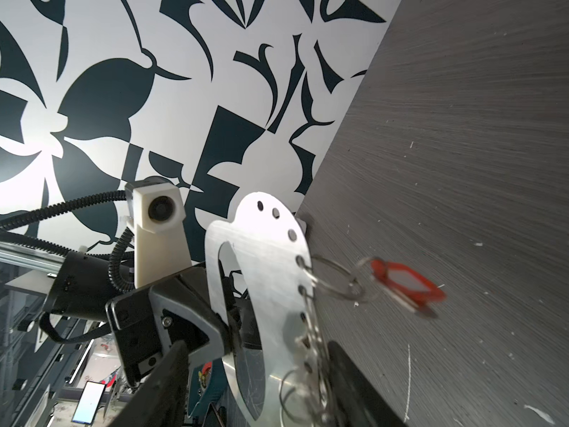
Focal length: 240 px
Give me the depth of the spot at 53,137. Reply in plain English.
Approximately 0.504 m.

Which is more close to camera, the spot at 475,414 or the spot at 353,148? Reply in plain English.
Pretty sure it's the spot at 475,414.

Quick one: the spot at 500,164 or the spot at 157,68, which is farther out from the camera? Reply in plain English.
The more distant is the spot at 157,68.

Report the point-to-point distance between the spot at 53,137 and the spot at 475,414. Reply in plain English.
Approximately 0.835 m.

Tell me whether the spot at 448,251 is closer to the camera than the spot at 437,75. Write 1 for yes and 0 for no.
1

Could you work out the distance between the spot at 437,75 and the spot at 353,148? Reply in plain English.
Somewhere around 0.172 m.

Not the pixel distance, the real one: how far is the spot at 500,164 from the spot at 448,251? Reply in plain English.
About 0.100 m.

